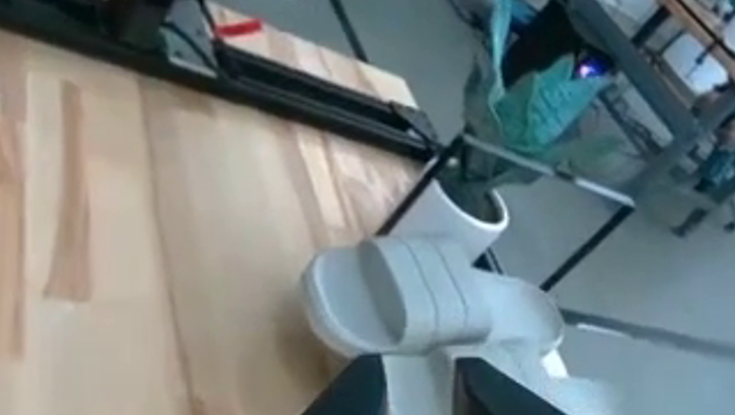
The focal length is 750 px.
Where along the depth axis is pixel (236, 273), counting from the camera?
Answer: approx. 587 millimeters
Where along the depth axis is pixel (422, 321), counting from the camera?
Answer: approx. 523 millimeters
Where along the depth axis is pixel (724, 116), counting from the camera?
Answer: approx. 3467 millimeters
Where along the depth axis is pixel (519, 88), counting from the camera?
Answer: approx. 694 millimeters
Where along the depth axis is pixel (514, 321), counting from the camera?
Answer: approx. 594 millimeters
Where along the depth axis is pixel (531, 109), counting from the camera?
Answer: approx. 693 millimeters
